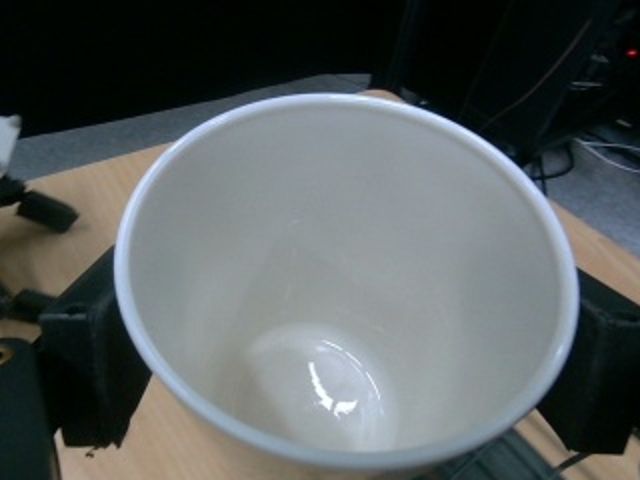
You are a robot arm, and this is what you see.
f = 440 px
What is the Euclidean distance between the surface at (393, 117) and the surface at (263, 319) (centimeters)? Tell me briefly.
The straight-line distance between the surface at (393, 117) and the surface at (263, 319) is 6.9cm.
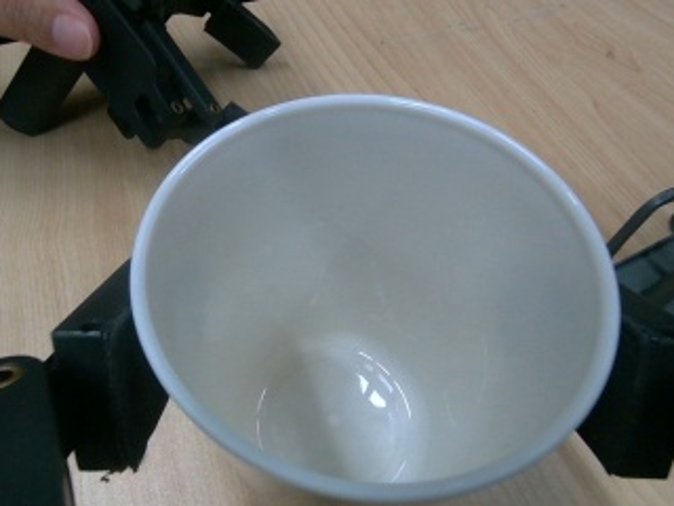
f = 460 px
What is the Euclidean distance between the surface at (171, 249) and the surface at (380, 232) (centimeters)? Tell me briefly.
The straight-line distance between the surface at (171, 249) and the surface at (380, 232) is 4.8cm.
